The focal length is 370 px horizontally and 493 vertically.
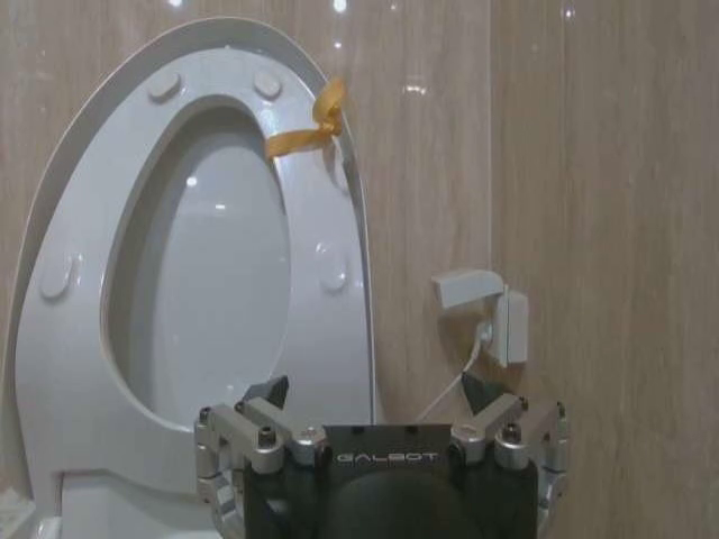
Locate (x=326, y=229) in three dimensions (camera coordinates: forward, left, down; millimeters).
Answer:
(398, 42, -37)

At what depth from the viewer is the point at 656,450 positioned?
1.257ft

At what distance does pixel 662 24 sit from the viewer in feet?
1.26

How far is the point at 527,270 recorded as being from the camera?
0.65m

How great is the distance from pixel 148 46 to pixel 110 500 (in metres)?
0.43

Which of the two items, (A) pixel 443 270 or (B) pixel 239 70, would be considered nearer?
(B) pixel 239 70

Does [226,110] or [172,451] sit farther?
[226,110]

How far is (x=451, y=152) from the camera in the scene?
74.5 centimetres

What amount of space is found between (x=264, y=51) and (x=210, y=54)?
0.07 meters

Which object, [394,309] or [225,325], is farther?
[394,309]

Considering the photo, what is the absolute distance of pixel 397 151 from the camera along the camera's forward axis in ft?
2.43

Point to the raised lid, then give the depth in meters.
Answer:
(226, 258), 0.463 meters

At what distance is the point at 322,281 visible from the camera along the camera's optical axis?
0.37 metres

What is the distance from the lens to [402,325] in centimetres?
71.7

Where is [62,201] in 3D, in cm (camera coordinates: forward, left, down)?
(41.3, 34.8, -6.3)

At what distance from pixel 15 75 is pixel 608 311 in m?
1.06

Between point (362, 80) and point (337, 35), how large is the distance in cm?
8.7

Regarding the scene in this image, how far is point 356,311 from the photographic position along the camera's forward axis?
13.89 inches
